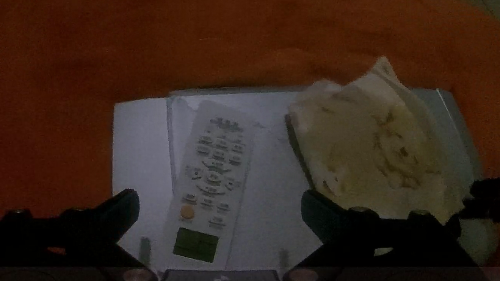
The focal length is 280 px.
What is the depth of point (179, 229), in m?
0.198
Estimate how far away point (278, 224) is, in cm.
20.9
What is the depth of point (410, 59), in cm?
31.7
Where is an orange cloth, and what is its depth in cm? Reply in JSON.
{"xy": [28, 59], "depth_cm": 23.9}
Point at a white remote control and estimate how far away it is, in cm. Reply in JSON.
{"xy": [209, 184], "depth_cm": 21.6}
